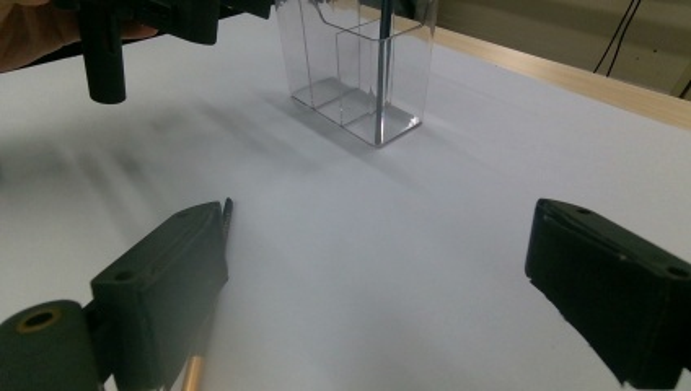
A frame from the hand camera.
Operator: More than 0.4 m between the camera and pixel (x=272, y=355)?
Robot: no
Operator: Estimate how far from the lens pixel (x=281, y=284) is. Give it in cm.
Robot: around 19.6 cm
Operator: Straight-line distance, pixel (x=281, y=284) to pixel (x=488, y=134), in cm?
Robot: around 20.4 cm
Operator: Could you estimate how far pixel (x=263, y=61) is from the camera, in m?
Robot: around 0.416 m
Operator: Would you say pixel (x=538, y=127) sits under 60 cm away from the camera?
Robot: yes
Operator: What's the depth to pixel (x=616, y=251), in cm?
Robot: around 6.8 cm
